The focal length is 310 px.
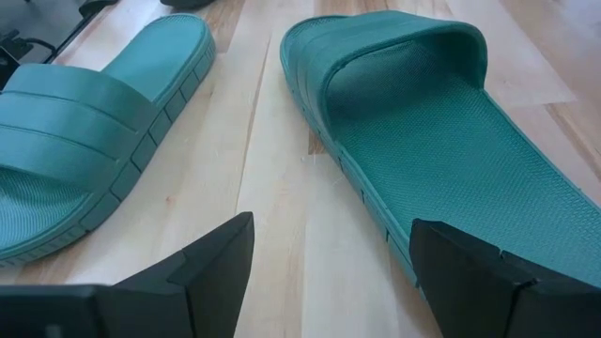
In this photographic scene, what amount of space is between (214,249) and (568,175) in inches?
7.51

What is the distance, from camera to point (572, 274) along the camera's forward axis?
118 mm

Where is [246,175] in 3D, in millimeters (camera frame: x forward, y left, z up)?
(204, 37, -3)

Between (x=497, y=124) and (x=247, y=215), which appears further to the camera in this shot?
(x=497, y=124)

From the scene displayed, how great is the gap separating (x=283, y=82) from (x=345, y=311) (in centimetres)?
18.8

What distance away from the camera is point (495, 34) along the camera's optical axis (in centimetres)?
25.3

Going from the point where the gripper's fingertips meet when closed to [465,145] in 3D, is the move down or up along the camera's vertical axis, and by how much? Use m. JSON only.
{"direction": "up", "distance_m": 0.032}

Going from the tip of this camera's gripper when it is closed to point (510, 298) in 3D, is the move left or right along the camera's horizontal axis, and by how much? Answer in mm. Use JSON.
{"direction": "right", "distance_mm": 31}

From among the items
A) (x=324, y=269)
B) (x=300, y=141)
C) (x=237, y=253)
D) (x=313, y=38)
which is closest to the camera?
(x=237, y=253)

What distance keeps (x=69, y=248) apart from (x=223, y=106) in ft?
0.477

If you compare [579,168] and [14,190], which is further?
[14,190]

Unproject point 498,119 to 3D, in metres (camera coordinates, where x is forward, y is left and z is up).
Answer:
(0.163, -0.106, 0.027)

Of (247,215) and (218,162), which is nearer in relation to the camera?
(247,215)

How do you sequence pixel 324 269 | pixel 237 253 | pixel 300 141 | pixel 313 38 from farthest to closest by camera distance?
1. pixel 300 141
2. pixel 313 38
3. pixel 324 269
4. pixel 237 253

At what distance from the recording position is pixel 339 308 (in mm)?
144

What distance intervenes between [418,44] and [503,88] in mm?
68

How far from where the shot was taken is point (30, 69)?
8.02 inches

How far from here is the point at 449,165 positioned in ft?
0.513

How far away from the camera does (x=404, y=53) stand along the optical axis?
210mm

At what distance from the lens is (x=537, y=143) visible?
7.12 inches

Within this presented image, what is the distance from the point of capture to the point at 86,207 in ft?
0.613

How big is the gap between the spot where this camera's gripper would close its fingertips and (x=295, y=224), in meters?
0.069

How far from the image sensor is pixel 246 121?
0.779 feet

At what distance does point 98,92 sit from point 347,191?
171 millimetres

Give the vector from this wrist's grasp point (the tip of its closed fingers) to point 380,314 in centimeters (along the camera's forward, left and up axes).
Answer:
(3.1, -2.6, -4.8)

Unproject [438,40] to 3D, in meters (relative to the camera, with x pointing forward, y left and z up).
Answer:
(0.194, -0.087, 0.083)

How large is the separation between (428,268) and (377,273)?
65mm
